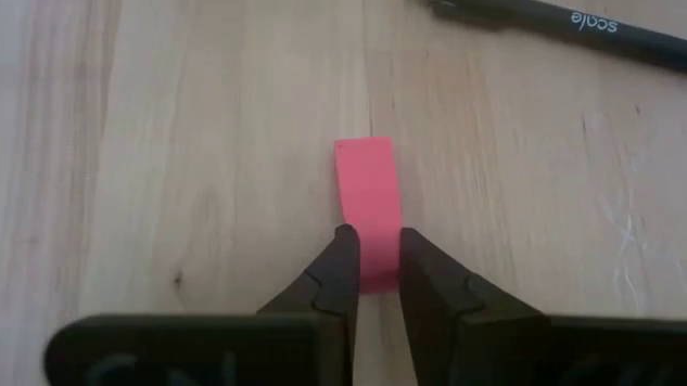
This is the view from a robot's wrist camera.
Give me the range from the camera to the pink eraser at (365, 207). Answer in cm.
Estimated at 11.1 cm.

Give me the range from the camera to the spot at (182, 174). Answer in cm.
Estimated at 11.9 cm.

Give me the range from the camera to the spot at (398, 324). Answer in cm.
Estimated at 11.1 cm.

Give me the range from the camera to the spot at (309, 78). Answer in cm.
Estimated at 13.1 cm.

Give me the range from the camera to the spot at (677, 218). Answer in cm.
Estimated at 12.7 cm.

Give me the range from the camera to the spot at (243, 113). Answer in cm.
Estimated at 12.6 cm.

